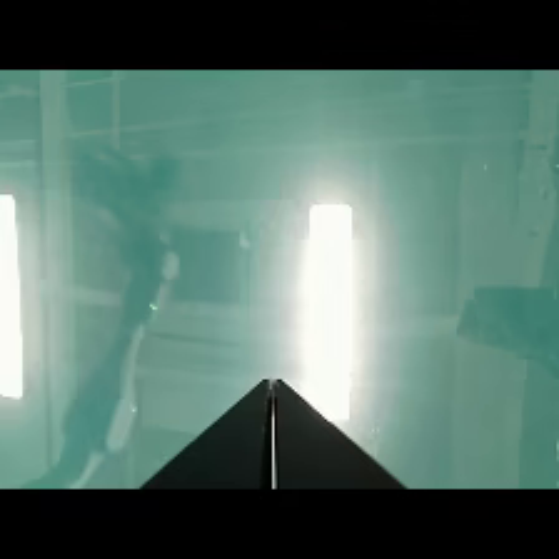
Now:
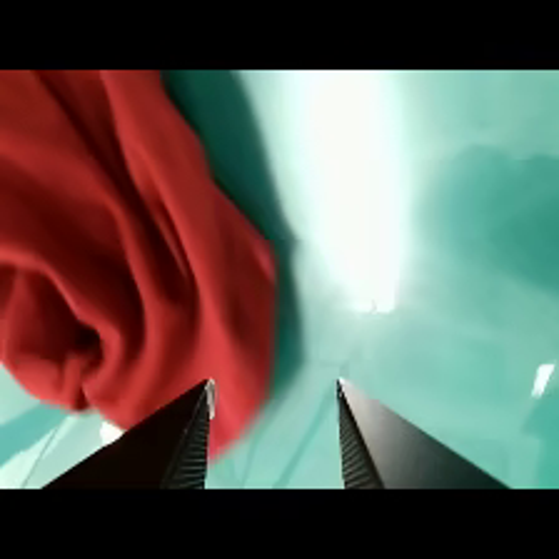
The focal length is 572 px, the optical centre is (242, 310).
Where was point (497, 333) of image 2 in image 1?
out of view
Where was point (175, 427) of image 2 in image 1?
on the gripper
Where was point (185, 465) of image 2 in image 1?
on the gripper
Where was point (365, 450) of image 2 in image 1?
on the gripper
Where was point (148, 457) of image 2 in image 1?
on the gripper
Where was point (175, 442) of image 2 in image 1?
on the gripper
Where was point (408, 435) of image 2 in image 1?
on the gripper
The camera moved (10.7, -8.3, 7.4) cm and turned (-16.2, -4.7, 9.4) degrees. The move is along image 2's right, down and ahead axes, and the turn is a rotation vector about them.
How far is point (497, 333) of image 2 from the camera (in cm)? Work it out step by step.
Same point in image 1: out of view, so can't triangulate
Estimated depth ≈ 21.0 cm
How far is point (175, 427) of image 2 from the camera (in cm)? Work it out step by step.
Same point in image 1: it moves with the camera, so can't triangulate
Estimated depth ≈ 13.0 cm
